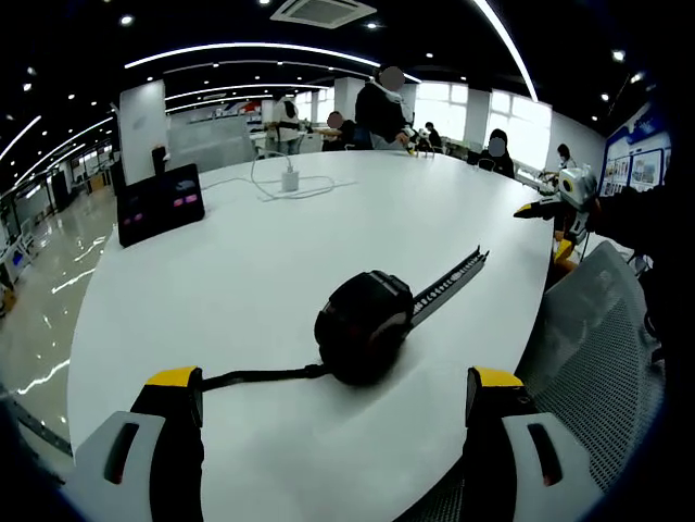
[request] does the camera sit more than 33 centimetres from the point at 452,418
[reply] No.
[request] does the camera sit more than 10 centimetres from the point at 148,277
[reply] Yes.
[request] does the camera sit more than 250 centimetres from the point at 475,168
[reply] No.
[request] does the camera sit more than 43 centimetres from the point at 475,305
[reply] No.
[request] does the camera sit more than 20 centimetres from the point at 226,203
[reply] Yes.
[request] does the camera sit more than 800 centimetres from the point at 209,111
[reply] No.
